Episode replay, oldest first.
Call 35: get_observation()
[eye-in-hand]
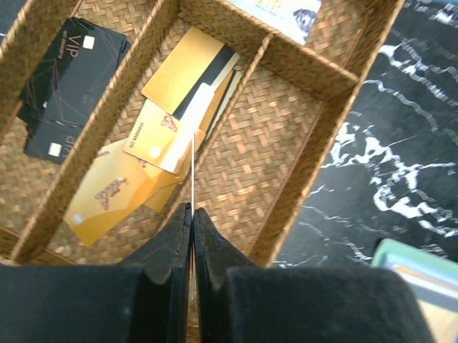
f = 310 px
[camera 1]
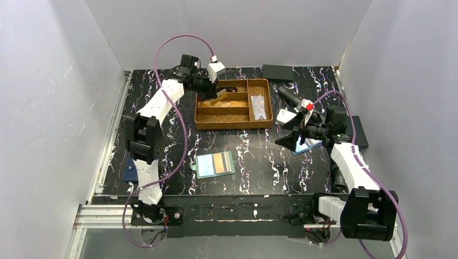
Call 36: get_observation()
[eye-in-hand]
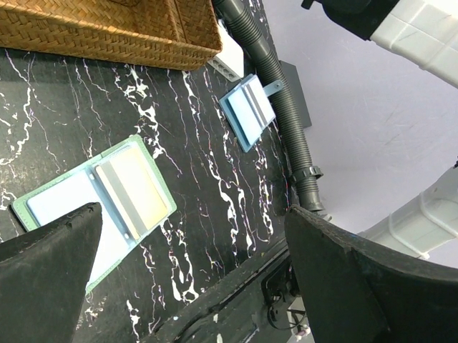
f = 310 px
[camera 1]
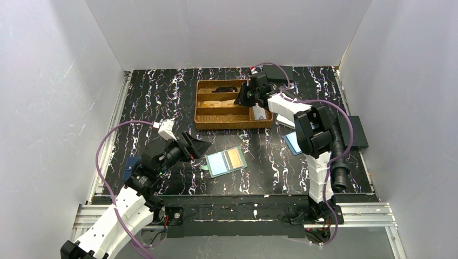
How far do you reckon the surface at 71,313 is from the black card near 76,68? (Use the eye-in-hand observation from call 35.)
Approximately 11.0 inches.
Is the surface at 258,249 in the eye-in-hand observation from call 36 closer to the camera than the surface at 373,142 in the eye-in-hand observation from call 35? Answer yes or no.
No.
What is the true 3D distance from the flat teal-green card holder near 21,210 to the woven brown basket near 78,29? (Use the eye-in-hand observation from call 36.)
Approximately 6.5 inches.
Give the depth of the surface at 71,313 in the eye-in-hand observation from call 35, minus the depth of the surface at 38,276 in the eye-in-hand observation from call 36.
-2.2 inches.
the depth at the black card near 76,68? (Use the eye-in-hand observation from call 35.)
Approximately 10.2 inches.
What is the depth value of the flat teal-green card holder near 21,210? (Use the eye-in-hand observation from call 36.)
Approximately 9.3 inches.
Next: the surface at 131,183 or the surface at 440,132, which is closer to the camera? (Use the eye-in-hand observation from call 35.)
The surface at 131,183.
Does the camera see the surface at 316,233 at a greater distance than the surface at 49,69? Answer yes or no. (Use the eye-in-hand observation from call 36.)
No.
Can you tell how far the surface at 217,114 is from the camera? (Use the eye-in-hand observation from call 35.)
Approximately 11.4 inches.
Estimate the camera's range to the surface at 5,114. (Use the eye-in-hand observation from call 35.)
Approximately 9.9 inches.
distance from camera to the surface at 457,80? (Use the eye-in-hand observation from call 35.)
Approximately 13.4 inches.
